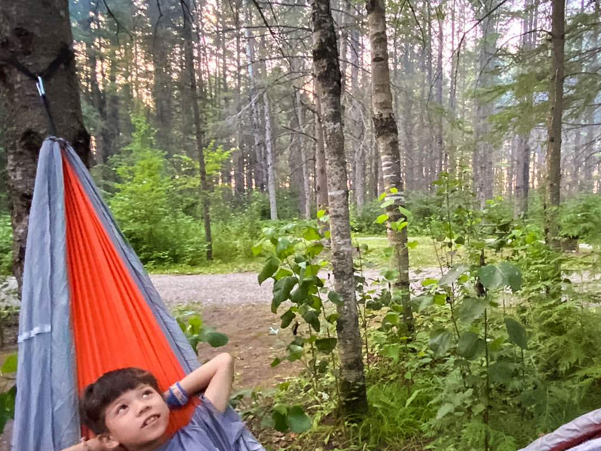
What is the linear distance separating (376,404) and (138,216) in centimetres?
690

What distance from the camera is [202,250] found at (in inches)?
335

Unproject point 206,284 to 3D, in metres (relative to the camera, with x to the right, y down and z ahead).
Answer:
(-1.14, 0.80, 6.40)

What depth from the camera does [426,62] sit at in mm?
13212

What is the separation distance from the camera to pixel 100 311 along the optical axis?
5.70 ft

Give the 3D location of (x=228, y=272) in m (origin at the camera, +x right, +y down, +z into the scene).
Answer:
(-0.97, 0.74, 7.31)

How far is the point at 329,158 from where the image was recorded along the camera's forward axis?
2362 mm

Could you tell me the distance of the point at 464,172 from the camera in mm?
2010

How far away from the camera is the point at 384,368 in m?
2.72

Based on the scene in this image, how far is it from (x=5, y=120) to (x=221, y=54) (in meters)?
12.7

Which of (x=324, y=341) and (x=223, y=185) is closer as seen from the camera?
(x=324, y=341)

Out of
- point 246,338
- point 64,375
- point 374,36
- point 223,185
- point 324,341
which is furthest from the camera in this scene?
point 223,185

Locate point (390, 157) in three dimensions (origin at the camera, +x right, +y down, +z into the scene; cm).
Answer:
(65, -47, 311)

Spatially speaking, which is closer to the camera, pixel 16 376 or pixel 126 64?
pixel 16 376

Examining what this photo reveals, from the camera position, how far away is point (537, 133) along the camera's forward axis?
16003 millimetres

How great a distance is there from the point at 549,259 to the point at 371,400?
1.18 meters

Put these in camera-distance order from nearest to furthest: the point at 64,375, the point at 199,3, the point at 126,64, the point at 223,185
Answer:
the point at 64,375, the point at 199,3, the point at 223,185, the point at 126,64

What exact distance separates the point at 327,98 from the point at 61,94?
1062 mm

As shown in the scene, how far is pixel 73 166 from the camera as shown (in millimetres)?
1681

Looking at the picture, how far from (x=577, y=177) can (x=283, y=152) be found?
13.2m

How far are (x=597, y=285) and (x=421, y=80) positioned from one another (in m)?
16.9

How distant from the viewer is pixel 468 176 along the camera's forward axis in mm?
2116

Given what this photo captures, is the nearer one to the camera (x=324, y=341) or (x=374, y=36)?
(x=324, y=341)
